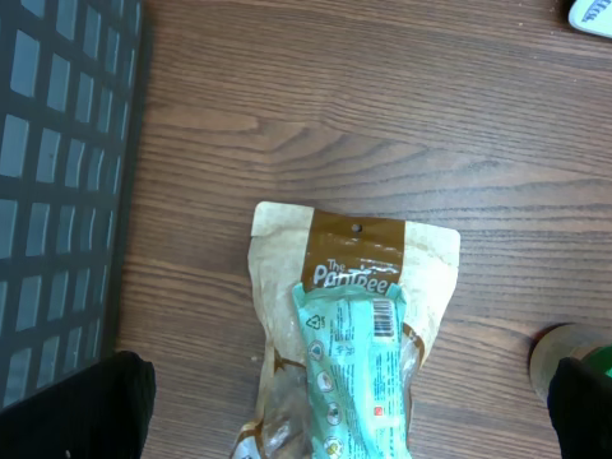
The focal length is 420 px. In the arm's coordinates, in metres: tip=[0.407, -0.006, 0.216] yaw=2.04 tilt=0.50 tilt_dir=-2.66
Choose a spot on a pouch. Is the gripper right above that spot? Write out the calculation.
Pouch: at (358, 255)
Spot straight below the gripper: (347, 292)
Gap right in the image ≈ 0.009 m
Gap up in the image ≈ 0.024 m
Image right, in the arm's axes = (cos(yaw), sin(yaw)) = (cos(2.04), sin(2.04)) = (-0.452, 0.892)
Image up, in the arm's axes = (-sin(yaw), cos(yaw)) = (-0.892, -0.452)
Move = gap right × image right + gap up × image up = 0.009 × (-0.452, 0.892) + 0.024 × (-0.892, -0.452) = (-0.025, -0.003) m
Goal = tip + move = (0.407, -0.006) + (-0.025, -0.003) = (0.382, -0.009) m
Distance to move = √((-0.025)² + (-0.003)²) = 0.025 m
Lined up (within 0.02 m)? 0.025 ≥ 0.02, so no
